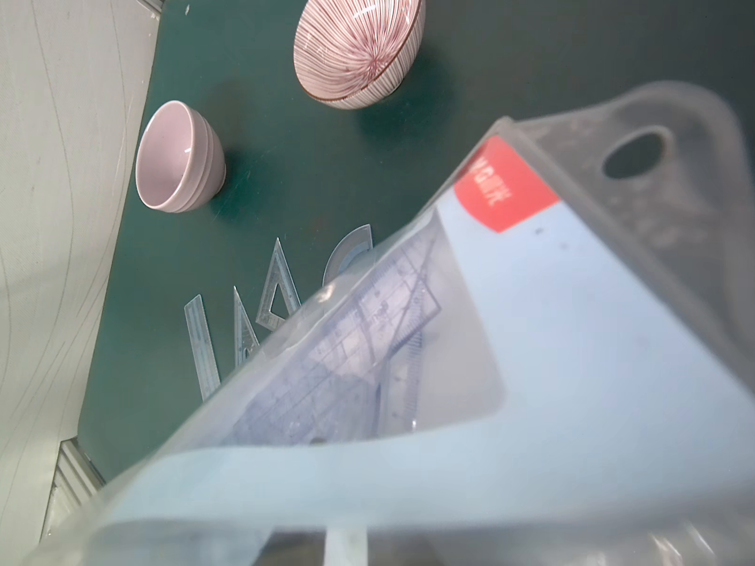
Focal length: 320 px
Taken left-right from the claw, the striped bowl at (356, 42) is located 1.0cm right.
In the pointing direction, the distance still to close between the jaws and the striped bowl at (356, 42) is 27.8cm.
